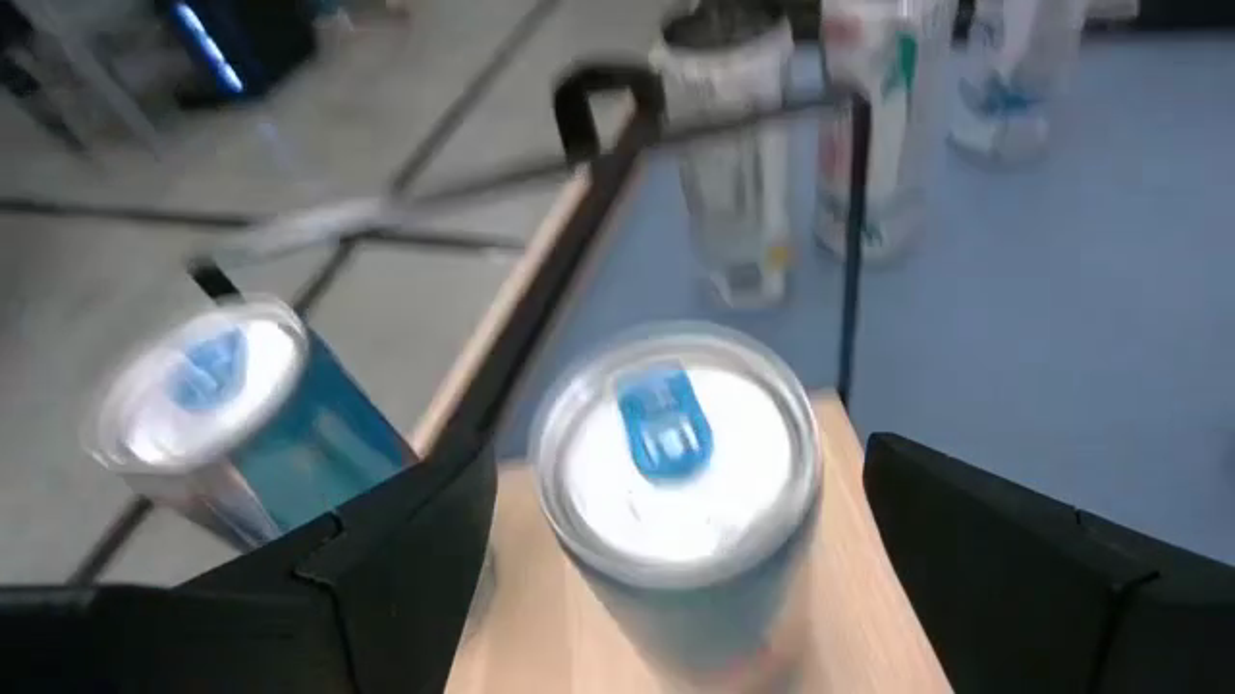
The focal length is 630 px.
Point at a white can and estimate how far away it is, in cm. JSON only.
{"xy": [884, 37], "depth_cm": 27.1}
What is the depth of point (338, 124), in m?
2.733
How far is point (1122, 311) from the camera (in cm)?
31.9
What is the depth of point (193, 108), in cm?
313.5
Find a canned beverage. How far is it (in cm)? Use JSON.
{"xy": [238, 430], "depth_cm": 14.7}
